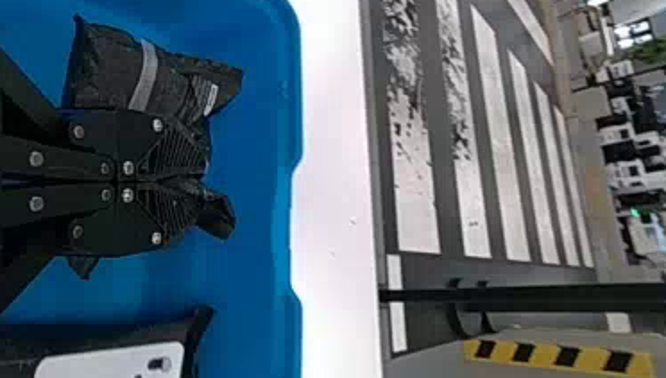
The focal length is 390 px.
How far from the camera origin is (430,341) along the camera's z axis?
191.1 centimetres

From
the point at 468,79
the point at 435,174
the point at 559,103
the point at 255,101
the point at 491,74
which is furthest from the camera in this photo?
the point at 559,103

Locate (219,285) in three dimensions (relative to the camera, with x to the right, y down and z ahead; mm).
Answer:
(-72, 61, 244)

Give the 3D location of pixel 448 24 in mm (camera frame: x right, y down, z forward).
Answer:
(886, -1270, 2963)

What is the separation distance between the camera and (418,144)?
219.5 centimetres

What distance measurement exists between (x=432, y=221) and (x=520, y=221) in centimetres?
158.2

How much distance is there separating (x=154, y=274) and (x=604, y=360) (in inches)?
83.40

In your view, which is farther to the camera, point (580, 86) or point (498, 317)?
point (580, 86)

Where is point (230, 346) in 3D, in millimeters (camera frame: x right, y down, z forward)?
(-61, 93, 230)

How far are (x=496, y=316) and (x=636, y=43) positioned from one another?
20.987ft

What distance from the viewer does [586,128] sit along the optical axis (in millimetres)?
6080

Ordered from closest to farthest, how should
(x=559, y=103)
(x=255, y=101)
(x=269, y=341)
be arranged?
(x=269, y=341) → (x=255, y=101) → (x=559, y=103)

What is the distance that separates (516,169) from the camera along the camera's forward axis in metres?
3.547

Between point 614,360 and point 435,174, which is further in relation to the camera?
point 435,174

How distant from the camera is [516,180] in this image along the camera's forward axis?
348.1 centimetres

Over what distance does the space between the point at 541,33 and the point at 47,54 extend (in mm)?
7001

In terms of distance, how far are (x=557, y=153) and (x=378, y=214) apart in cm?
433.8

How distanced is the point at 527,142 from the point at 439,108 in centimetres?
198.9

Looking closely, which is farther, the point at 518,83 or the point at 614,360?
the point at 518,83

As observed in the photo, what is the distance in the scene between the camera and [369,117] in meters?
1.874

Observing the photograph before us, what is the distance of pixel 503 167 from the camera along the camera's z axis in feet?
10.785

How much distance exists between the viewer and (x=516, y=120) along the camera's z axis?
390.6 cm

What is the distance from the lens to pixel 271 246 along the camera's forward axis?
232 millimetres
